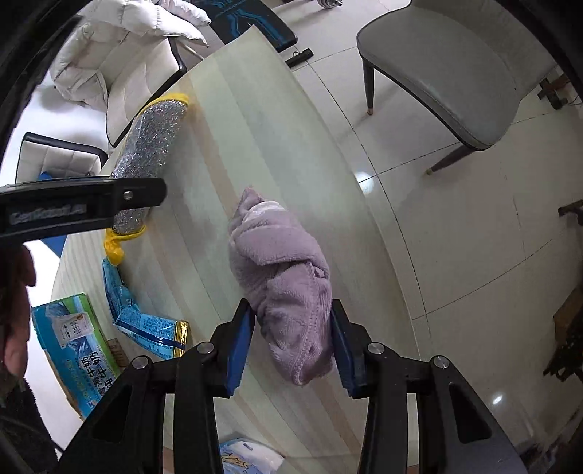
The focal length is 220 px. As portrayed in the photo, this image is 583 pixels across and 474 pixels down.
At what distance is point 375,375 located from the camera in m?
0.064

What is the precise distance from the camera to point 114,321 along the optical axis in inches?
6.55

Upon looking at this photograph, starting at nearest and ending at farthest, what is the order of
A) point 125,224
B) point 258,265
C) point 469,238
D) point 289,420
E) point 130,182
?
1. point 130,182
2. point 258,265
3. point 125,224
4. point 289,420
5. point 469,238

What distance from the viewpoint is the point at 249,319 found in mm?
110

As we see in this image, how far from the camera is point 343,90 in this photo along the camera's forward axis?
73.5 centimetres

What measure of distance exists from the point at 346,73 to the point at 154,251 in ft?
3.221

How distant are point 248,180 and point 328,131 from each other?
0.057m

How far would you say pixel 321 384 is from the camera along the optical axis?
0.144 metres

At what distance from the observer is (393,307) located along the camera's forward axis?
120 millimetres

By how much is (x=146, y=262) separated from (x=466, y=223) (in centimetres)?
96.7

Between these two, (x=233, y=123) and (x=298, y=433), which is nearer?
(x=233, y=123)

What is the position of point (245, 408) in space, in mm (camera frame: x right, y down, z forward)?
(-44, 156, 172)

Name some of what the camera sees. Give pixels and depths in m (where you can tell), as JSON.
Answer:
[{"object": "towel", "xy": [284, 277], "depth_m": 0.104}, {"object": "carton", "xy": [73, 343]}]

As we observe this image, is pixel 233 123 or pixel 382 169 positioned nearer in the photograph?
pixel 233 123

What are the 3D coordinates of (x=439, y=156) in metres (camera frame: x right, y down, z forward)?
(0.576, -0.349, 0.674)

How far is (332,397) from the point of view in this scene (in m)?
0.143

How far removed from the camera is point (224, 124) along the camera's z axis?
0.134 metres

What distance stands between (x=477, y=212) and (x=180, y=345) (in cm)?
99.4
